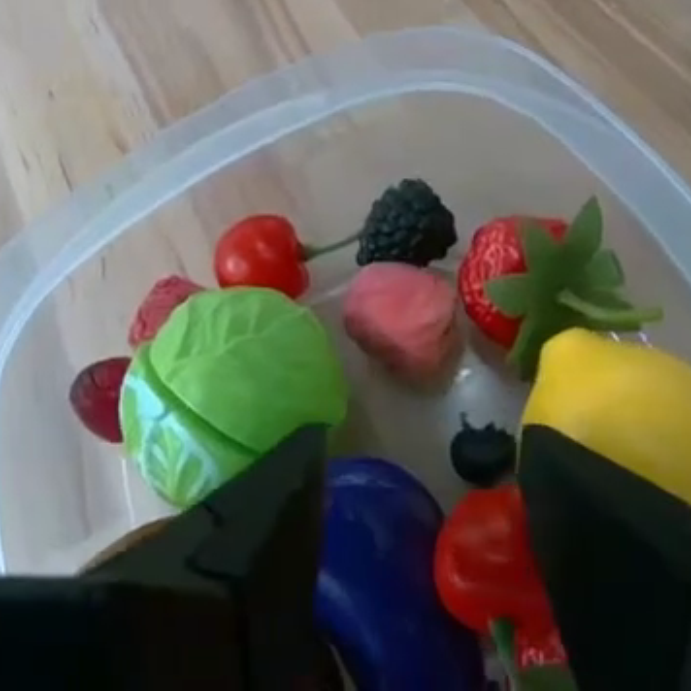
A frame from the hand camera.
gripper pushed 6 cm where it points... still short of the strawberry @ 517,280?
No

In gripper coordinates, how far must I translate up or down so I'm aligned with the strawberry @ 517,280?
You'd move 2.4 cm up.

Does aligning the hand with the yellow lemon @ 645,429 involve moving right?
Yes

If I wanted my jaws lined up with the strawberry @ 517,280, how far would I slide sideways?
1.8 cm right or so.

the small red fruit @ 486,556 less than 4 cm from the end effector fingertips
Yes

